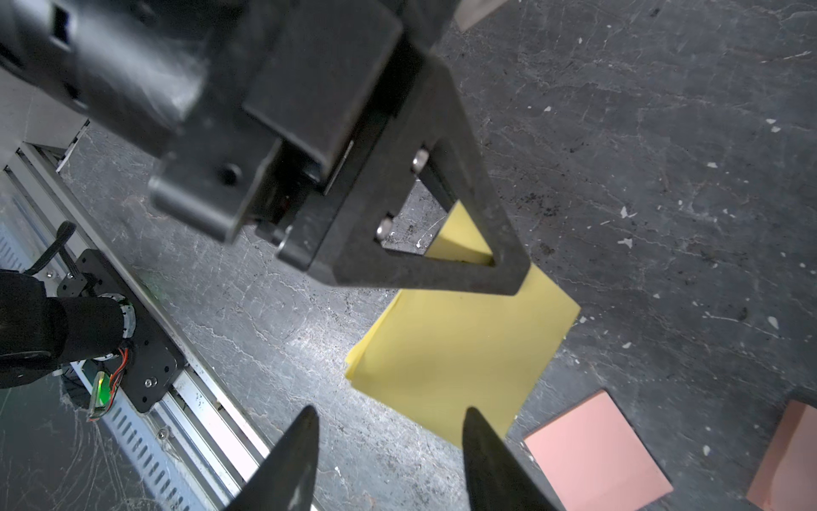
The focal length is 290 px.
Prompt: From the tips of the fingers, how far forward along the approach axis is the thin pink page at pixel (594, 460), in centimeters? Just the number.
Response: 8

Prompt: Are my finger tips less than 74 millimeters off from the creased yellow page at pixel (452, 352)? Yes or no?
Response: yes

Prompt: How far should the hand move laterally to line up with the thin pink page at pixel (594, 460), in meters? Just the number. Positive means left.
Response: -0.16

